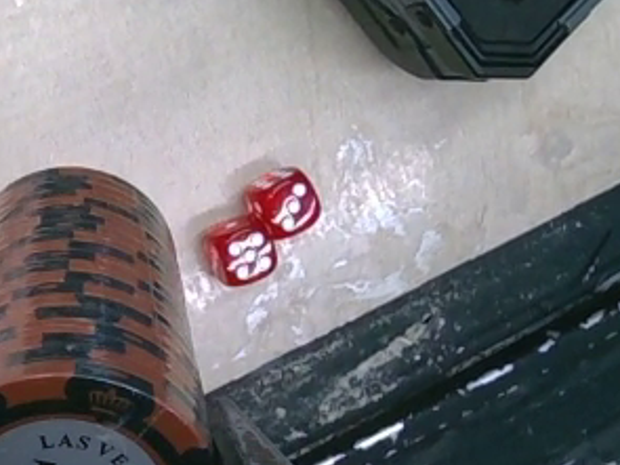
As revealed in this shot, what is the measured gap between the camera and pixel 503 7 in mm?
262

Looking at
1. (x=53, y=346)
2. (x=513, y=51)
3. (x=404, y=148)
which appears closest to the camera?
(x=53, y=346)

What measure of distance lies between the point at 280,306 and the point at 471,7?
0.361 ft

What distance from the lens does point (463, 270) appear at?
1.092 feet

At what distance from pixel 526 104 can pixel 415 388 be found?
0.105 m

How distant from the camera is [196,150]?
285mm

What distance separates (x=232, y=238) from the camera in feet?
0.909

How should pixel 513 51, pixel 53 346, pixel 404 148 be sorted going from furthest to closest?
1. pixel 404 148
2. pixel 513 51
3. pixel 53 346

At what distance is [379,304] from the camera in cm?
32.1

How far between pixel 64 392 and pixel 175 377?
0.017 m

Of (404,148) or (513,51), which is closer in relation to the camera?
(513,51)

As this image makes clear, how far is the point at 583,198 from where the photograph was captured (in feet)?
1.141

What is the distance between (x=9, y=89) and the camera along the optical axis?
0.847ft

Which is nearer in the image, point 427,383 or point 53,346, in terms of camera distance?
point 53,346

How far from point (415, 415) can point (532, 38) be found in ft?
0.443

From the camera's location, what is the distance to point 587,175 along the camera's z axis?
13.65 inches

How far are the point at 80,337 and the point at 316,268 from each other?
0.650 feet

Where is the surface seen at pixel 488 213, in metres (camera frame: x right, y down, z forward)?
(0.059, -0.006, 0.333)

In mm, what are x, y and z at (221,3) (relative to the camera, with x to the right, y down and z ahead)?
(-28, -70, 282)

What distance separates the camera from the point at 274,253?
28.4cm

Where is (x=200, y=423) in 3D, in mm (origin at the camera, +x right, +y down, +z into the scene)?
(-14, 25, 116)

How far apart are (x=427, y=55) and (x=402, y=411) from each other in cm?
12.7

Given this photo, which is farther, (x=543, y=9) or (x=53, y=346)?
(x=543, y=9)
